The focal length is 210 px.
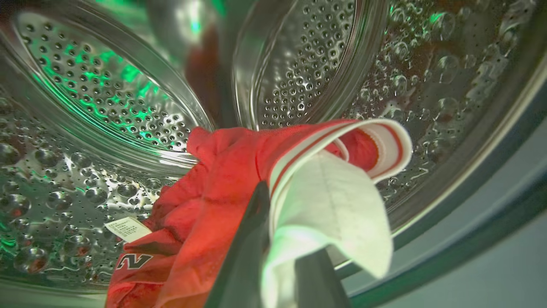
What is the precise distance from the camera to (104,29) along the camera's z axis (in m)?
0.24

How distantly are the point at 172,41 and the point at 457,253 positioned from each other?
413mm

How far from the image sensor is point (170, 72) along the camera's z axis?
286 millimetres

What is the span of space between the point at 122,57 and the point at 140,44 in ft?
0.10

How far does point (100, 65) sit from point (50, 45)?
0.178 feet

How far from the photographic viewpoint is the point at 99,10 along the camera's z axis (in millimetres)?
223

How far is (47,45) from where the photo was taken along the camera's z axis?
0.23 m

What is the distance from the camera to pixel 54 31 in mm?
227

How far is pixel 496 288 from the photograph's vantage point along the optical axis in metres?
0.19

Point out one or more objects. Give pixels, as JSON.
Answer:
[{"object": "steel drum", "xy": [107, 85]}, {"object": "grey gasket", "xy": [461, 244]}, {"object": "clothes", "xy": [214, 188]}, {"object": "small label", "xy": [128, 229]}]

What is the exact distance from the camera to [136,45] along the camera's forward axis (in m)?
0.26

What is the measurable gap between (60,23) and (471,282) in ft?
1.77

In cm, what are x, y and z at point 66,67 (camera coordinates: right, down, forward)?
(-26.9, -12.7, 25.4)

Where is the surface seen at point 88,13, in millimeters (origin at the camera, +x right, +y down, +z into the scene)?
(-213, -174, 223)

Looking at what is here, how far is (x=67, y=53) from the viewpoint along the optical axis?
0.24 meters
